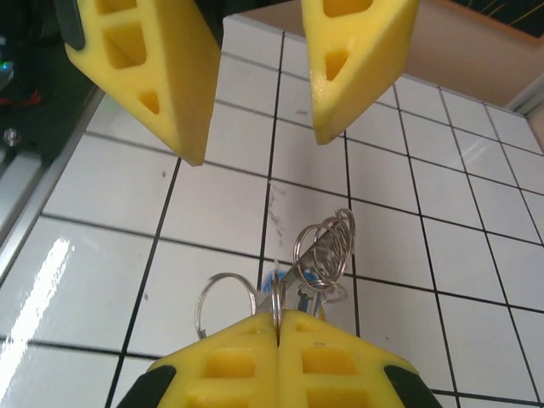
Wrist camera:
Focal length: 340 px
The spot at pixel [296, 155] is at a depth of 16.2 in.
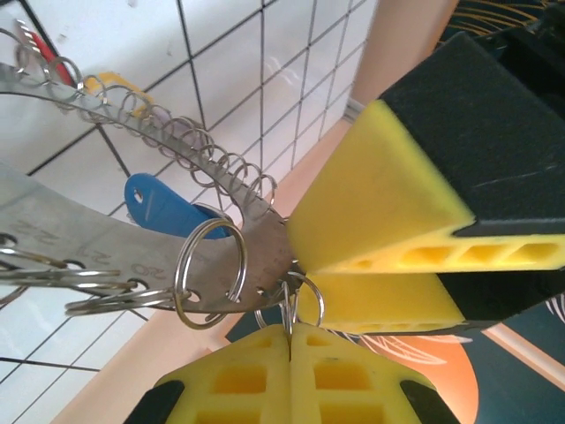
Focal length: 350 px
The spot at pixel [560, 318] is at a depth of 25.9 in.
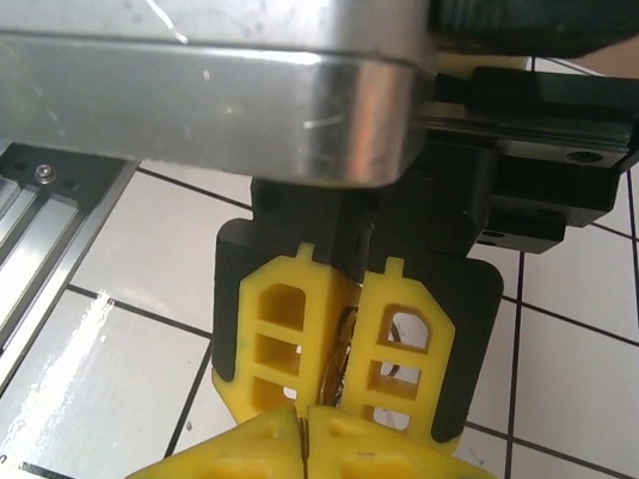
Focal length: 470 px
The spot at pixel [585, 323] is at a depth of 14.1 in.
